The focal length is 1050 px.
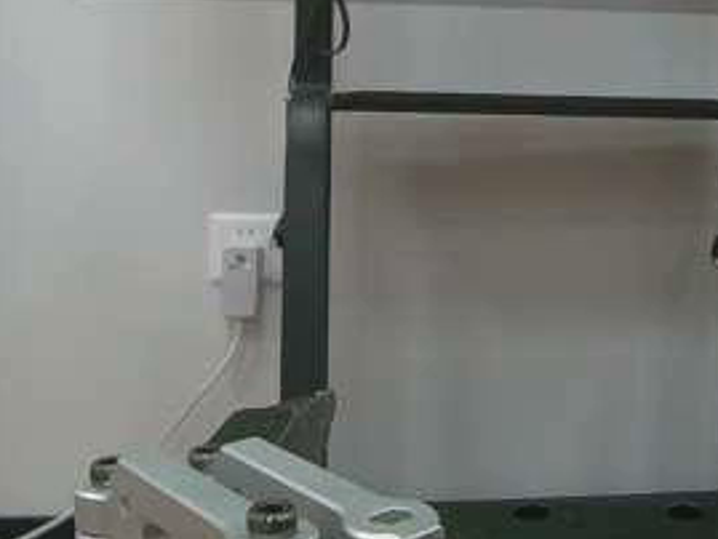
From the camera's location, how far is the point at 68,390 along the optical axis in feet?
4.453

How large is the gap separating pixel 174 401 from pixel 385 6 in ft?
1.803

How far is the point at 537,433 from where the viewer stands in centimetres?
133.7

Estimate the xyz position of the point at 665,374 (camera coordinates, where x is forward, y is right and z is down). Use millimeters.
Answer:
(1318, 395, 138)

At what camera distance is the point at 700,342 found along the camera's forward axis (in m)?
1.310

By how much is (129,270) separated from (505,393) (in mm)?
486

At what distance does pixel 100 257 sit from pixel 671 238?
70.3 cm

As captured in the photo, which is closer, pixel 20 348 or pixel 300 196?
pixel 300 196

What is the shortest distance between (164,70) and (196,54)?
4.2 cm

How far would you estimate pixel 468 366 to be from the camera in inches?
52.23

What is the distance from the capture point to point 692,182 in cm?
127.8

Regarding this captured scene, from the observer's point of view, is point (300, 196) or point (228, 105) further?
point (228, 105)

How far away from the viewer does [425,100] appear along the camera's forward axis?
97.6 centimetres

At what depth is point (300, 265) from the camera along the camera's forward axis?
1.030m

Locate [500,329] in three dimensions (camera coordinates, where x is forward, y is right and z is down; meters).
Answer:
(1.317, 0.180, 0.076)

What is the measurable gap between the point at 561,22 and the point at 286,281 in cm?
49.9

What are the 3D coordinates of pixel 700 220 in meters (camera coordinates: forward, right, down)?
(1.285, 0.434, -0.061)

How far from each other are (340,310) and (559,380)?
0.952 feet

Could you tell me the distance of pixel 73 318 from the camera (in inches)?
52.83

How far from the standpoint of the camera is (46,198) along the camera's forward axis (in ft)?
4.322
